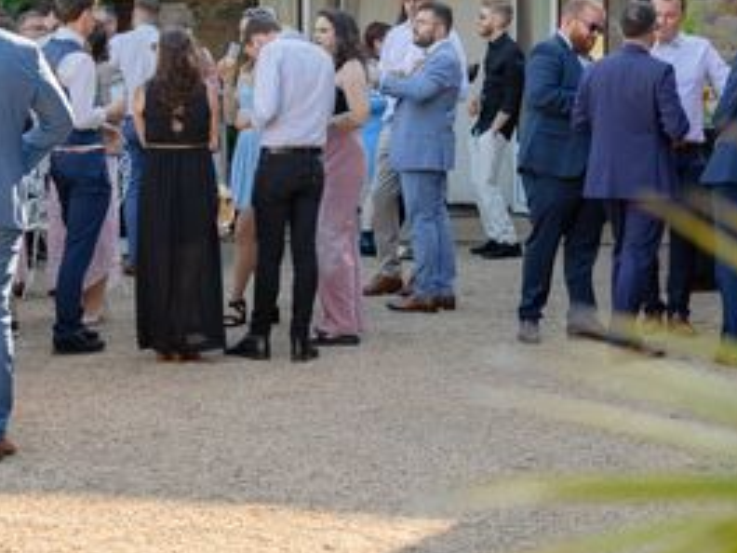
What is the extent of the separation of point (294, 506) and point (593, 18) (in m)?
4.95

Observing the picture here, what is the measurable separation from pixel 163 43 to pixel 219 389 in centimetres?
166

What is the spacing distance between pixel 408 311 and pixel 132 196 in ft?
7.23

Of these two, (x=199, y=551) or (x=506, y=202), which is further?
(x=506, y=202)

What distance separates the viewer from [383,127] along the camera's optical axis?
14.2 m

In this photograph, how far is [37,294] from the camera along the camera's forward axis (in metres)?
12.9

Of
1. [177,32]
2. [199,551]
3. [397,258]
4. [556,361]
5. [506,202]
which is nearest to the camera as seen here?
[556,361]

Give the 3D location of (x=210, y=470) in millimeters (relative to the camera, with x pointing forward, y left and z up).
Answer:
(7215, 538, -659)

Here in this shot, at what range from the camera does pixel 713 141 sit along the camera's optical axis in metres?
11.8

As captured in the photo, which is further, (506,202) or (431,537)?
(506,202)

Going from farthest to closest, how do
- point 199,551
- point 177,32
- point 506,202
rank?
point 506,202
point 177,32
point 199,551

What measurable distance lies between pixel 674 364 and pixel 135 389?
815cm

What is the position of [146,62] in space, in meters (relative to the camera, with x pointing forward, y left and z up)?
(13.29, 1.41, 1.35)

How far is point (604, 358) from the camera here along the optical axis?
3.58 ft

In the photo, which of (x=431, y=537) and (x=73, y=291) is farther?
(x=73, y=291)

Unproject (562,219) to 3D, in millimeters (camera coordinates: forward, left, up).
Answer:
(10257, -935, 278)

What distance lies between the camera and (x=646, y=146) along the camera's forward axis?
9807mm

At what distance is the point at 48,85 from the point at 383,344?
3.55 m

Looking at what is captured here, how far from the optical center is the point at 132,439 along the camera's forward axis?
778 centimetres

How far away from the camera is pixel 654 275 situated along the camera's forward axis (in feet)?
32.3

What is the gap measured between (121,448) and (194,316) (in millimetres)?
2215

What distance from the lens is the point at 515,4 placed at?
18.3m

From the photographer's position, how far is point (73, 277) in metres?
10.1
